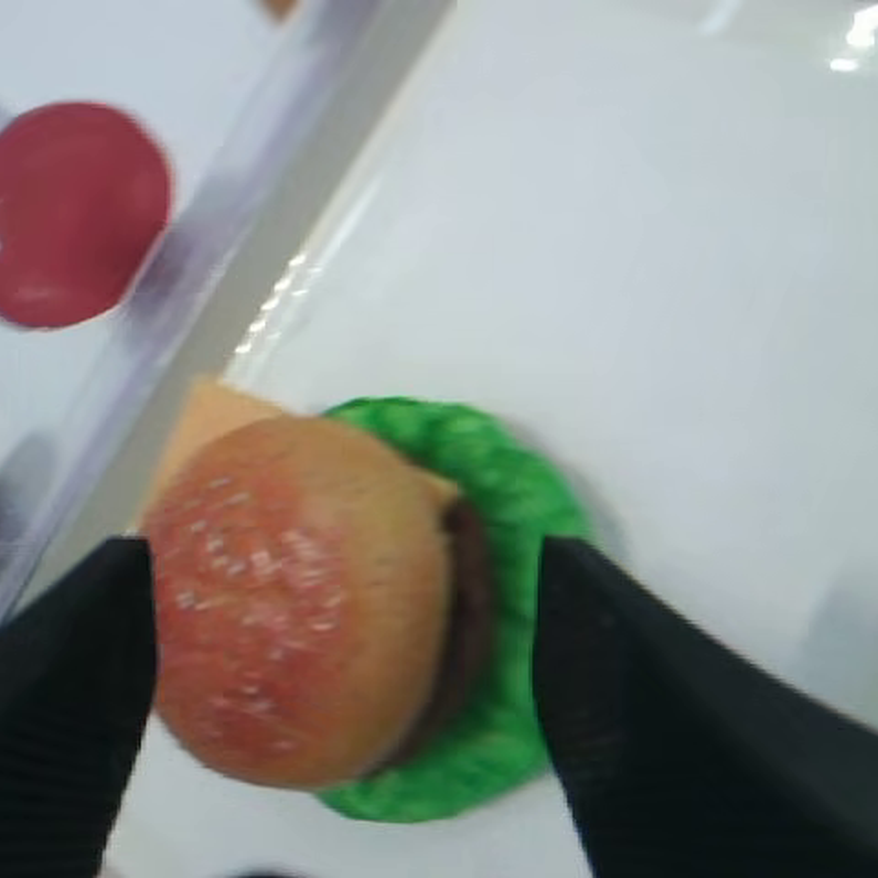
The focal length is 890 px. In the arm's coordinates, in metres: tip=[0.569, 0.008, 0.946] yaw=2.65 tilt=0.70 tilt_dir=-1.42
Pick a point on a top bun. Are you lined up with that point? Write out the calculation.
Top bun: at (304, 602)
Going straight down, the gripper lands at: (582, 577)
Error right in the image ~ -0.042 m
Error up in the image ~ -0.004 m
Image right, in the arm's axes = (cos(yaw), sin(yaw)) = (cos(2.65), sin(2.65)) = (-0.882, 0.472)
Image up, in the arm's axes = (-sin(yaw), cos(yaw)) = (-0.472, -0.882)
Move = error right * image right + error up * image up = -0.042 * (-0.882, 0.472) + (-0.004) * (-0.472, -0.882) = (0.039, -0.016) m
Target = tip + move = (0.569, 0.008) + (0.039, -0.016) = (0.608, -0.008) m
Distance to move = sqrt(0.039**2 + (-0.016)**2) = 0.042 m
Lined up (within 0.02 m)? 0.042 >= 0.02, so no
